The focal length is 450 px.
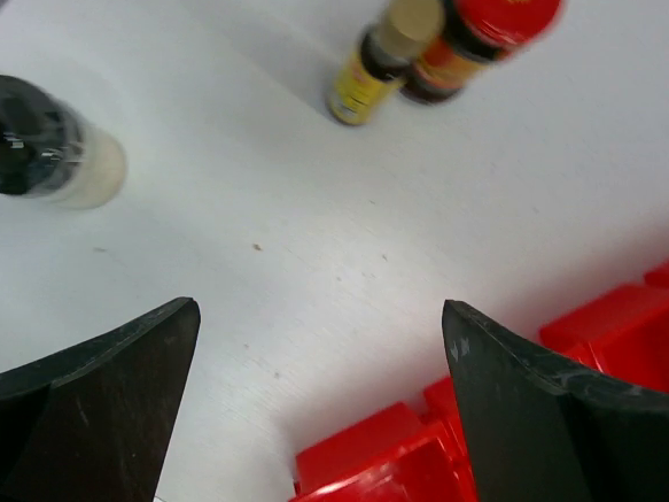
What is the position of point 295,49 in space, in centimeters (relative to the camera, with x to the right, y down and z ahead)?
(-3.2, -16.2, 36.5)

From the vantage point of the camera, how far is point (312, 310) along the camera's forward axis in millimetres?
372

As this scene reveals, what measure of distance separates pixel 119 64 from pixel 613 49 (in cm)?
43.3

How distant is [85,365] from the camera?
0.289 feet

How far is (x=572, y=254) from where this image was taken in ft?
1.360

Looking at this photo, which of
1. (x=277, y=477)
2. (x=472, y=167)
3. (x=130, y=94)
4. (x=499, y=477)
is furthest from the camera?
(x=472, y=167)

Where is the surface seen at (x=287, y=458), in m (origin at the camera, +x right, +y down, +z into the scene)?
(-0.039, 0.173, 0.371)

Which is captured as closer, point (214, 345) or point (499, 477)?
point (499, 477)

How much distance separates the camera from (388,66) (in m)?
0.257

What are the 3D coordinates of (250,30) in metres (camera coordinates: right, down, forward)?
(-0.067, -0.175, 0.359)

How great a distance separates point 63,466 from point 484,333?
92mm

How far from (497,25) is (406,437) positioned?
258mm

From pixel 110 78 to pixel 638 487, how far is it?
1.273 feet

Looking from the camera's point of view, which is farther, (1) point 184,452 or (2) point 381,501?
(2) point 381,501

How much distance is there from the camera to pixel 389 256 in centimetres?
38.3

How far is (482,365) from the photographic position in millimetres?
110

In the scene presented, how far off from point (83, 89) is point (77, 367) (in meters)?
0.321

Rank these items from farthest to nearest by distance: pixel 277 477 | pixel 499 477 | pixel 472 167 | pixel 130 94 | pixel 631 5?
pixel 631 5
pixel 472 167
pixel 277 477
pixel 130 94
pixel 499 477

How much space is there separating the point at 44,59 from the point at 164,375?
322mm

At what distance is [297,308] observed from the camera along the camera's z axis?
37.0 centimetres

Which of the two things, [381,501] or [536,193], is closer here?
[381,501]

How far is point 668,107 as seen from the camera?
16.94 inches

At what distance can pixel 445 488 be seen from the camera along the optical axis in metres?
0.376
